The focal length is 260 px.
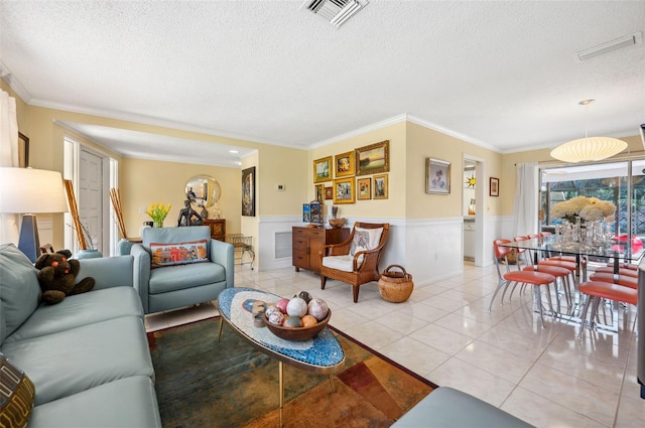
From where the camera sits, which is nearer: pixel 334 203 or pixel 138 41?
pixel 138 41

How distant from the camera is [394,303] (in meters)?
3.16

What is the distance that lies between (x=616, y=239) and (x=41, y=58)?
6510 millimetres

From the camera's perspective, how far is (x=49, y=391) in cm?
98

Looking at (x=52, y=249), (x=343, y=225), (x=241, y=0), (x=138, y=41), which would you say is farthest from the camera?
(x=343, y=225)

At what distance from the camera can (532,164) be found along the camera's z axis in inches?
203

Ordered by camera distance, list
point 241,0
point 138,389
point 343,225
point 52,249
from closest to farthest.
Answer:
point 138,389 → point 241,0 → point 52,249 → point 343,225

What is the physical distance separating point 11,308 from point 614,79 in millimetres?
4973

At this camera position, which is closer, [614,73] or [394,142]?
[614,73]

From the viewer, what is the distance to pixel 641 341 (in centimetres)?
120

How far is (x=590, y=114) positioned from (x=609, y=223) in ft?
6.37

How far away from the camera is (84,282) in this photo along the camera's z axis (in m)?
2.09

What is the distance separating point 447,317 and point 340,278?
1312 mm

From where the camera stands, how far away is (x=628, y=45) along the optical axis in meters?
2.02

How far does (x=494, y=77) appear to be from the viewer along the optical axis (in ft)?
8.29

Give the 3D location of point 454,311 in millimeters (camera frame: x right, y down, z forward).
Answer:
(1444, 1073, 2898)

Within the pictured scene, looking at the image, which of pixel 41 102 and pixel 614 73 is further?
pixel 41 102

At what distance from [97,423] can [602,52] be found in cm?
376

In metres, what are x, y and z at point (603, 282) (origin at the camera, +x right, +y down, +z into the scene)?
(2.64, 0.64, 2.48)

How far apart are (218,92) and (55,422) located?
9.43 feet

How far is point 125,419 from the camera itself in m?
0.85

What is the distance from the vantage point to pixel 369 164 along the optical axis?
4.09m

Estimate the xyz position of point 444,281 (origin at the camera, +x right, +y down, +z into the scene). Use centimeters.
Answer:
(189, 104, 408)
